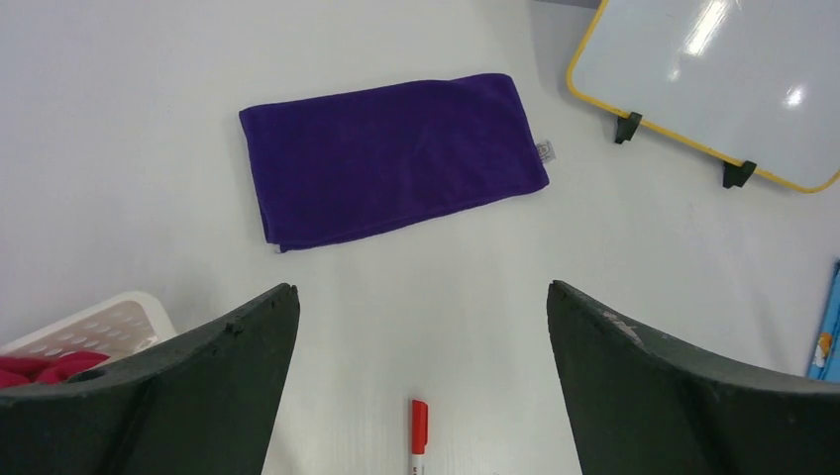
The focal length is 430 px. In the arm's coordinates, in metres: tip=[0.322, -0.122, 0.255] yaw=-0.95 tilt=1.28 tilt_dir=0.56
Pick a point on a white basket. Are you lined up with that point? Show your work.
White basket: pixel (115, 329)
Where the gripper would land if it went straight down: (369, 366)
Offset right in the picture ≈ -0.178 m
Offset up in the picture ≈ 0.016 m
Picture right, in the arm's axes = (cos(yaw), sin(yaw)) = (cos(-0.95), sin(-0.95)) = (0.582, -0.813)
Picture up, in the arm's axes = (-sin(yaw), cos(yaw)) = (0.813, 0.582)
Move = offset right × picture right + offset up × picture up = -0.178 × (0.582, -0.813) + 0.016 × (0.813, 0.582) = (-0.091, 0.154) m
Goal = tip + move = (0.322, -0.122) + (-0.091, 0.154) = (0.231, 0.032) m
Distance to move = √((-0.091)² + 0.154²) = 0.179 m
Lined up (within 0.02 m)? 0.179 ≥ 0.02, so no
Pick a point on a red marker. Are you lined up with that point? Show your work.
Red marker: pixel (418, 406)
Where the gripper would land if it went straight down: (369, 366)
Offset right in the picture ≈ 0.041 m
Offset up in the picture ≈ -0.032 m
Picture right, in the arm's axes = (cos(yaw), sin(yaw)) = (cos(-0.95), sin(-0.95)) = (0.582, -0.813)
Picture up, in the arm's axes = (-sin(yaw), cos(yaw)) = (0.813, 0.582)
Move = offset right × picture right + offset up × picture up = 0.041 × (0.582, -0.813) + (-0.032) × (0.813, 0.582) = (-0.002, -0.052) m
Goal = tip + move = (0.322, -0.122) + (-0.002, -0.052) = (0.320, -0.174) m
Distance to move = √((-0.002)² + (-0.052)²) = 0.052 m
Lined up (within 0.02 m)? 0.052 ≥ 0.02, so no
